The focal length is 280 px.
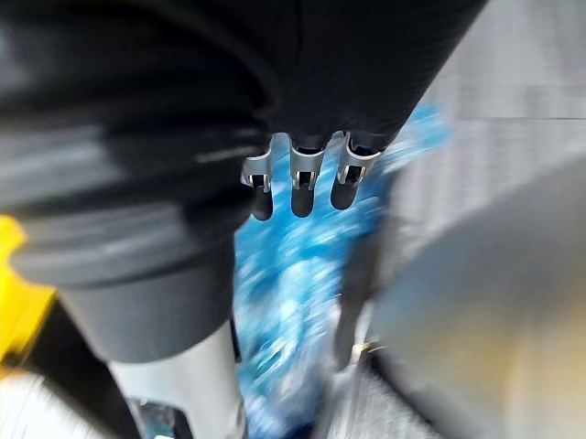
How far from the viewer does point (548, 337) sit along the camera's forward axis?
0.353 ft

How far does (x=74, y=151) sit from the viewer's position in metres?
0.040

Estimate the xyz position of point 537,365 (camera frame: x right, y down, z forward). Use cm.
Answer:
(9.9, 5.3, 10.7)

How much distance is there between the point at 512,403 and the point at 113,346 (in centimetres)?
14.5

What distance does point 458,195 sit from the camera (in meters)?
0.549

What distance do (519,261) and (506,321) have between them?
0.091 feet

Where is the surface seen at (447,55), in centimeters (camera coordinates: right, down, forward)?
(3.7, -4.0, 6.2)

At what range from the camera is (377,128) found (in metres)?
0.083

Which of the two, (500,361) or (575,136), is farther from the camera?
(575,136)

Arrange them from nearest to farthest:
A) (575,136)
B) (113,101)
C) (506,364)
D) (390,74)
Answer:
(113,101) → (390,74) → (506,364) → (575,136)

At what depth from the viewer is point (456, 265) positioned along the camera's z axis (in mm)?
142

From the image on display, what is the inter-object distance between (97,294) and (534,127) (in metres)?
0.753

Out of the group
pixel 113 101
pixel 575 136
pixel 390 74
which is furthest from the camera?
pixel 575 136

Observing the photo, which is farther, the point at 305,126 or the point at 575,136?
the point at 575,136

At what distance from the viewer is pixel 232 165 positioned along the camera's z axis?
55 mm

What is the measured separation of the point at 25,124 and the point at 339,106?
6.2 cm

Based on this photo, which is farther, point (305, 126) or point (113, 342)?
point (305, 126)

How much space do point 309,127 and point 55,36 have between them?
59 mm

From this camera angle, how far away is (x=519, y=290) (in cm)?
12.0

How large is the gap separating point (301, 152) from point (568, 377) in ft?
0.446

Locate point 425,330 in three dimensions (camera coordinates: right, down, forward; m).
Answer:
(0.074, 0.053, 0.146)

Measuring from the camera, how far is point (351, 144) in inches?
4.60

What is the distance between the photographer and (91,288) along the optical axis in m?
0.048
